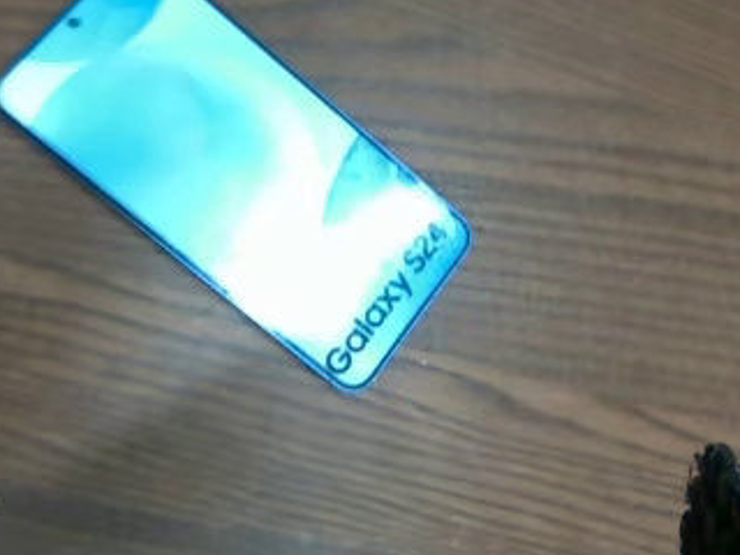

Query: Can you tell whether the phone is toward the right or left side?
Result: Left.
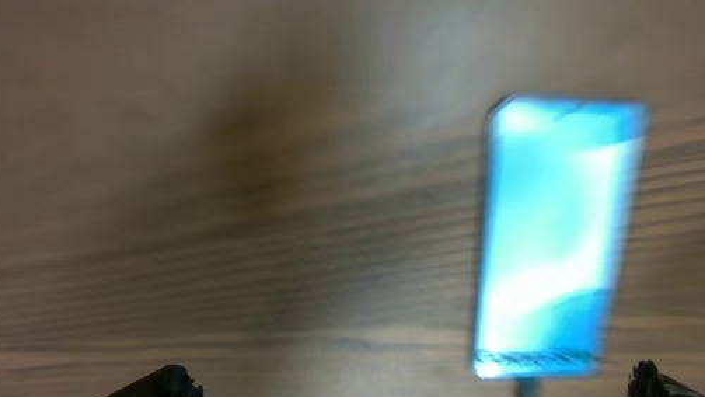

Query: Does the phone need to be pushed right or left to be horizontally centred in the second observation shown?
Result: Left.
